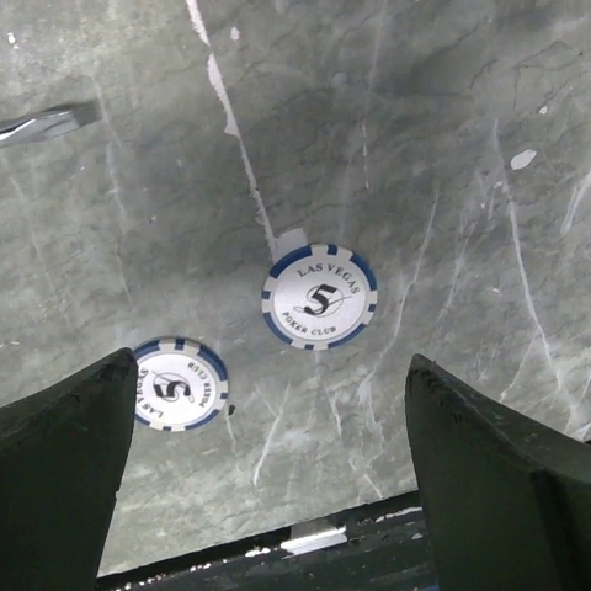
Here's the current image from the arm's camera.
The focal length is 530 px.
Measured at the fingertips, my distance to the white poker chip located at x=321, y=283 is 0.04 metres.
